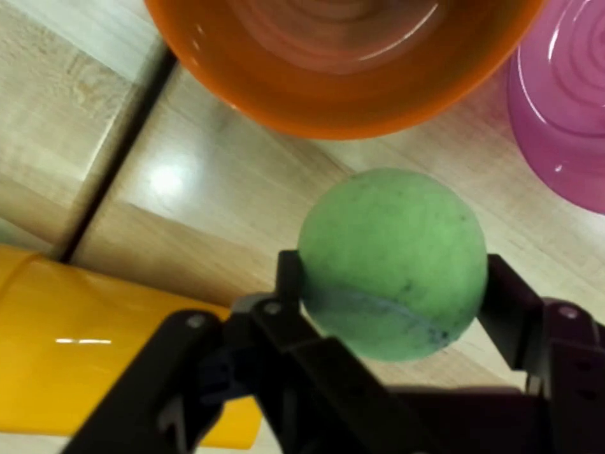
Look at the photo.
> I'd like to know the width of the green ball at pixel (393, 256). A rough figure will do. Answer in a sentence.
I'd put it at 2 inches.
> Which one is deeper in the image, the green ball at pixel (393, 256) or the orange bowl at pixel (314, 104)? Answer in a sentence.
My answer is the orange bowl.
